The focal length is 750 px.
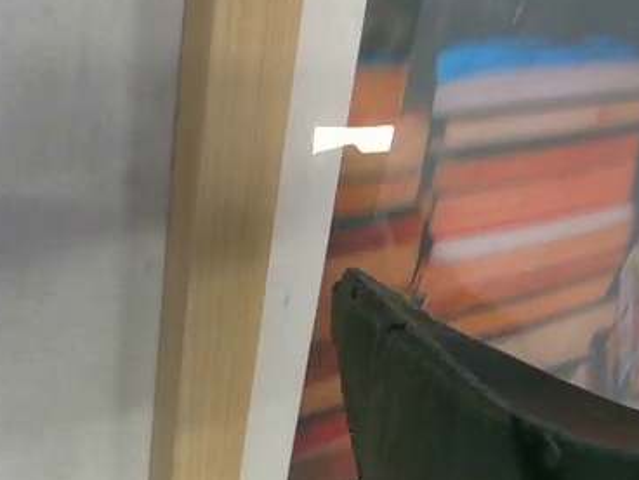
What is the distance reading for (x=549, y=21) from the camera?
22.1 cm

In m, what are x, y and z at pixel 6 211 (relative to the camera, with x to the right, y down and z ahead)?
(-0.070, -0.006, 0.160)

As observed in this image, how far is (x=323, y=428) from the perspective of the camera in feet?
0.787

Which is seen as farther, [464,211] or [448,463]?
[464,211]

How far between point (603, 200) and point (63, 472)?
189 mm

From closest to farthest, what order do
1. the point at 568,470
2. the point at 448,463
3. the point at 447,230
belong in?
the point at 568,470 < the point at 448,463 < the point at 447,230

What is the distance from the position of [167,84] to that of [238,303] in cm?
6.0

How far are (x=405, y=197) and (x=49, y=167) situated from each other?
10.2 cm

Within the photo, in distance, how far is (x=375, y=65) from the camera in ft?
0.641

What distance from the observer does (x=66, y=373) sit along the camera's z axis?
0.187 m

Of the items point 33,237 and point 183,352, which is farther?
point 183,352

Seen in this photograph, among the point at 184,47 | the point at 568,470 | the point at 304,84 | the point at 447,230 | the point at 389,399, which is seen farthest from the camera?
the point at 447,230

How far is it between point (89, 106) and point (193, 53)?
26mm

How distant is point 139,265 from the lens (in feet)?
0.606

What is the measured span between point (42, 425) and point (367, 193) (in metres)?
0.106

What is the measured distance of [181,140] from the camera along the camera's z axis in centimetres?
17.4

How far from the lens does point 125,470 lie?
8.30 inches

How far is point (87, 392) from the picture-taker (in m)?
0.193

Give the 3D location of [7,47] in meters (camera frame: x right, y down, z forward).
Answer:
(-0.064, -0.040, 0.145)

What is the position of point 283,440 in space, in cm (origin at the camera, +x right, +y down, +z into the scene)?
(-1.2, 6.1, 23.4)

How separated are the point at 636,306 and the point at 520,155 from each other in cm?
10.0

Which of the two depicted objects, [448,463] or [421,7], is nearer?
[448,463]

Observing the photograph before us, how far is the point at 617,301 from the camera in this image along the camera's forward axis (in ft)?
0.970
